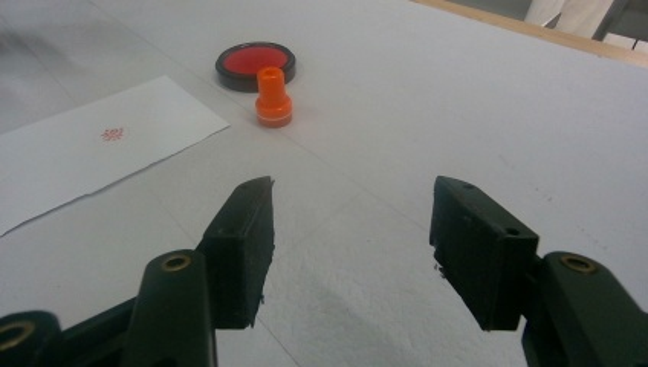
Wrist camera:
pixel 266,172 depth estimate (cm) = 21
the orange stamp at 272,95 z-depth (cm) = 23
pixel 147,109 vs pixel 538,46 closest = pixel 147,109
